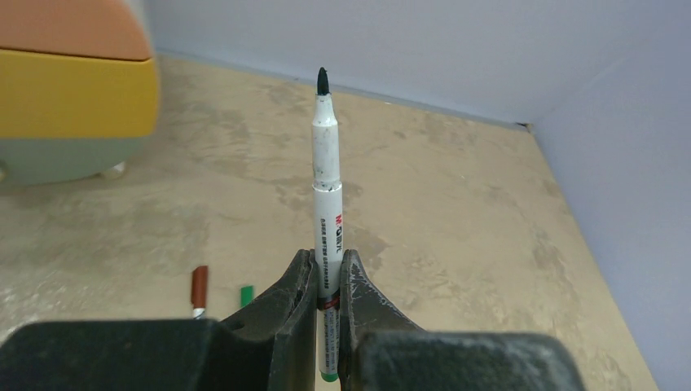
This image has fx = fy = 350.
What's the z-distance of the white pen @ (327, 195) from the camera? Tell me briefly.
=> Along the camera's viewing axis, the white pen @ (327, 195) is 0.110 meters out.
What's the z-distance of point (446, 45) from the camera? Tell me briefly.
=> Along the camera's viewing axis, point (446, 45) is 0.578 meters out.
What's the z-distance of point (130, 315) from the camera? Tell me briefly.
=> Along the camera's viewing axis, point (130, 315) is 0.310 meters out.
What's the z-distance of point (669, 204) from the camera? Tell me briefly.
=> Along the camera's viewing axis, point (669, 204) is 0.616 meters out.
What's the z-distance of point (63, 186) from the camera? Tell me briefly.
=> Along the camera's viewing axis, point (63, 186) is 0.333 meters out.
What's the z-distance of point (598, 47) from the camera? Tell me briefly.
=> Along the camera's viewing axis, point (598, 47) is 0.654 meters out.
